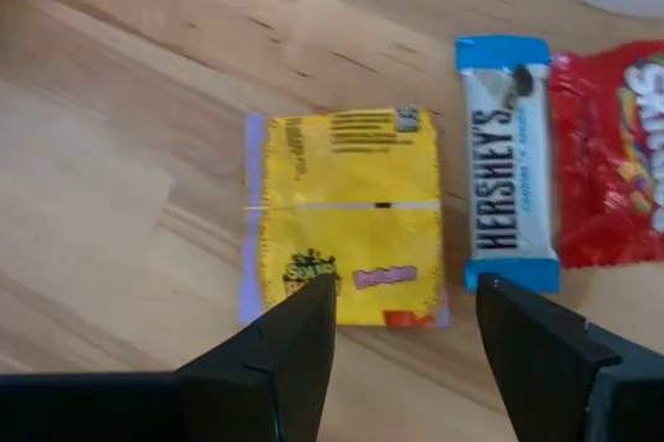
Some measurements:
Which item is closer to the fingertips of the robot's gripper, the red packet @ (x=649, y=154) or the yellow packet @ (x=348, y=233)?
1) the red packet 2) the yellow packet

2

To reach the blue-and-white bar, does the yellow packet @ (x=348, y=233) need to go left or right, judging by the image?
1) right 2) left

1

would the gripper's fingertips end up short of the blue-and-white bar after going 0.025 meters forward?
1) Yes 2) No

1

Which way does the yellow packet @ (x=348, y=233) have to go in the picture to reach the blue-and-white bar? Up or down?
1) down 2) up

2

